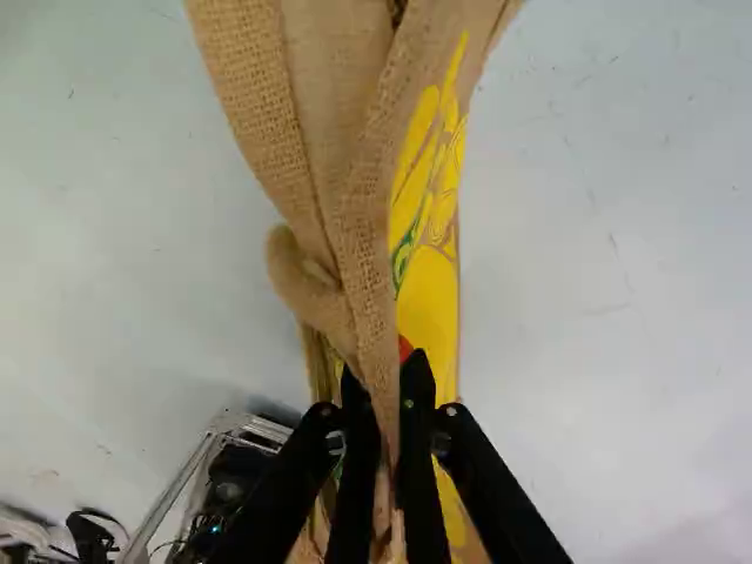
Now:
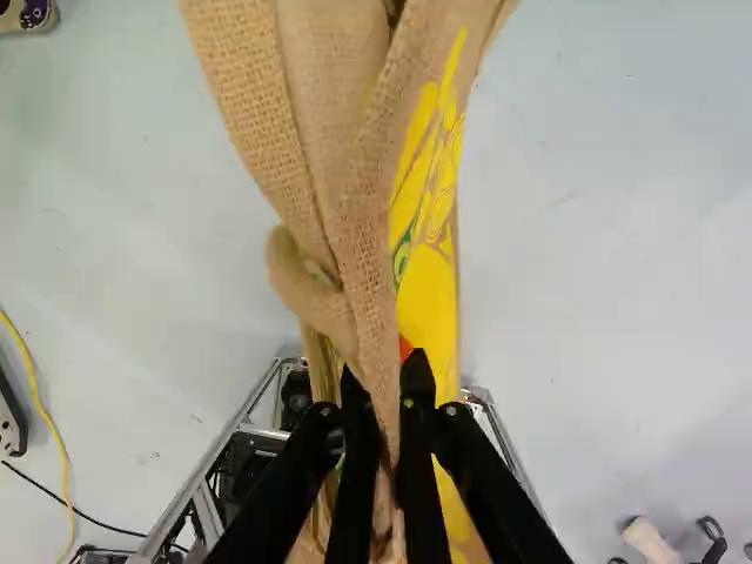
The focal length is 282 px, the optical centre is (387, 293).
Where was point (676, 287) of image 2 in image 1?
[690, 422]
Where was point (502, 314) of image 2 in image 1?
[499, 415]
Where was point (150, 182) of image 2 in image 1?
[70, 162]
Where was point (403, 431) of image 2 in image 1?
on the gripper
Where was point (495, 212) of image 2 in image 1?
[527, 307]
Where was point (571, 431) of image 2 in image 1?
hidden
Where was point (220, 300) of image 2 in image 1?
[149, 331]
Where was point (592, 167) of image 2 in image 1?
[656, 284]
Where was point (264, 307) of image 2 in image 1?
[209, 351]
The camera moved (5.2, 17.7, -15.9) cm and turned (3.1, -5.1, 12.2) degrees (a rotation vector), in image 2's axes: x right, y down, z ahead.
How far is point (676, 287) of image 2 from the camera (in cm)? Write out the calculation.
Same point in image 1: (690, 422)
Lens distortion: too large to triangulate
Depth by eye: about 68.0 cm
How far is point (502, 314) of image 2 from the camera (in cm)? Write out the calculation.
Same point in image 1: (499, 415)
Lens distortion: small
Without the rotation = (499, 415) rotated by (-3.1, 5.1, -12.2) degrees = (559, 408)
Disparity in y = 408 - 314 = 94 px
Pixels from centre = 408 - 293 = 115 px
Depth = (focal length * move down - pixels from centre * move ahead) / disparity = (282 * 17.7 - 115 * (-15.9)) / 94 = (4991.4 - (-1828.5)) / 94 = 6819.9 / 94 = 72.6 cm
